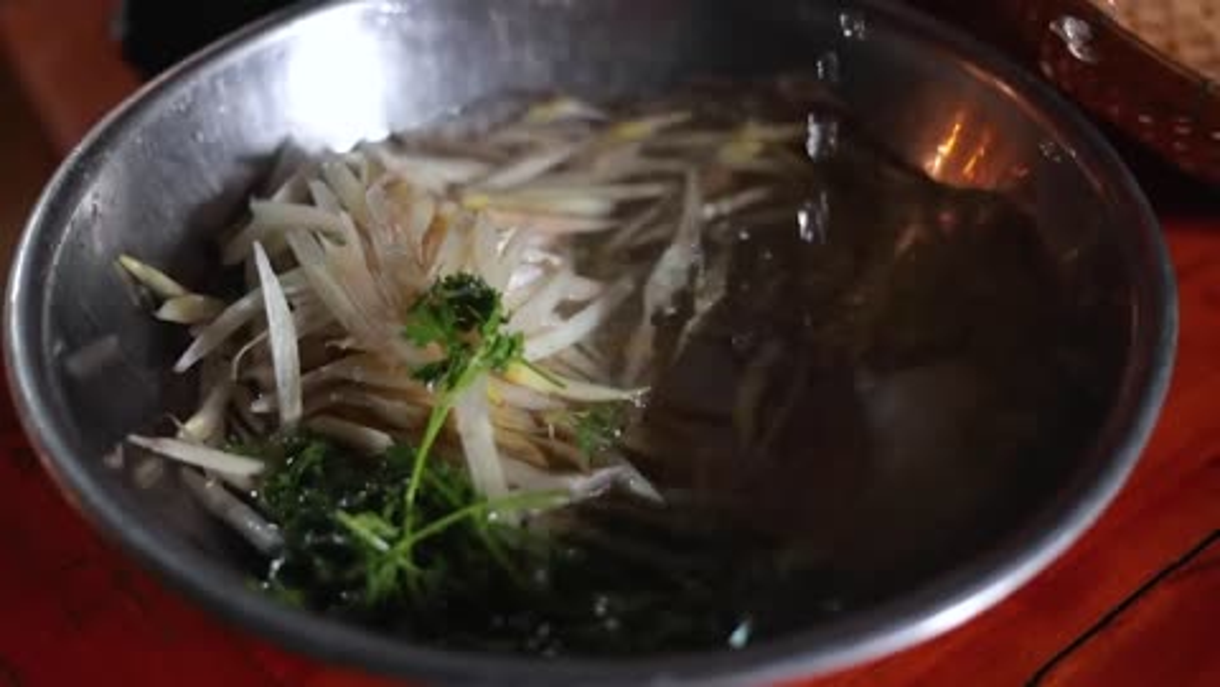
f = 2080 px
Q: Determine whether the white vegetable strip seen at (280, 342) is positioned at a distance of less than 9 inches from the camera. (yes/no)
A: No.
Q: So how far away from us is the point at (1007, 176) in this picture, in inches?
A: About 20.7 inches.
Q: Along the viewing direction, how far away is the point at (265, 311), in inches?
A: About 19.6 inches.
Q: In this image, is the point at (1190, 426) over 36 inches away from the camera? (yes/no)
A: No.
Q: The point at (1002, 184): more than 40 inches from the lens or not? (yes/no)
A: No.
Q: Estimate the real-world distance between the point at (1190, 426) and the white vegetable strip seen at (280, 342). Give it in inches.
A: About 8.7 inches.
